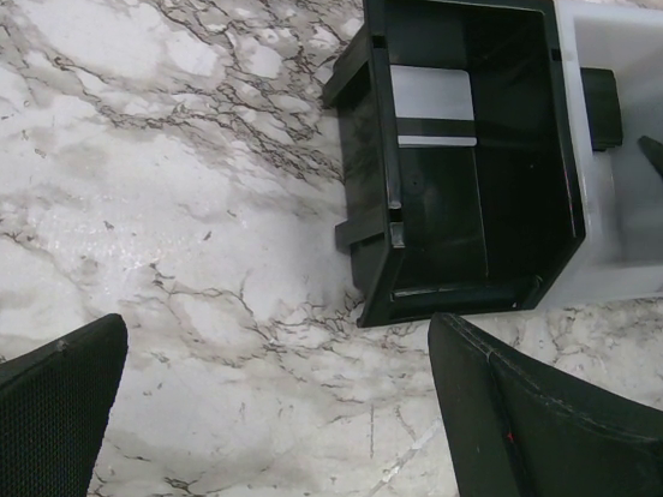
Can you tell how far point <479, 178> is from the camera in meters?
0.363
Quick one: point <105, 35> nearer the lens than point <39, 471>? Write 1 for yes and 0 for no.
0
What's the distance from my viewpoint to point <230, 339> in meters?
0.300
